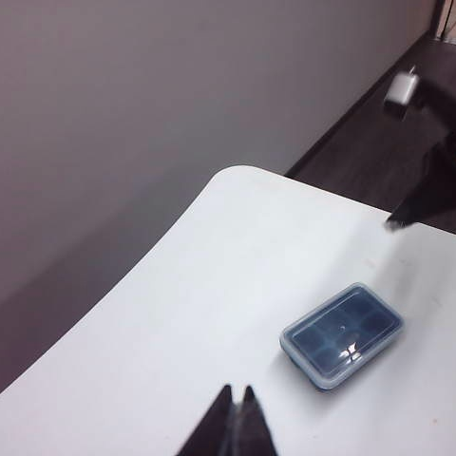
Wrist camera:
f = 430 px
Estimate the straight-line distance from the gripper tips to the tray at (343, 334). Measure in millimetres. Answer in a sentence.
The distance separating the tray from the fingertips is 327mm.
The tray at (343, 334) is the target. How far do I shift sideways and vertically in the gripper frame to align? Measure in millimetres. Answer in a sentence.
The sideways and vertical offset from the gripper's axis to the tray at (343, 334) is 69mm to the right and 206mm down.
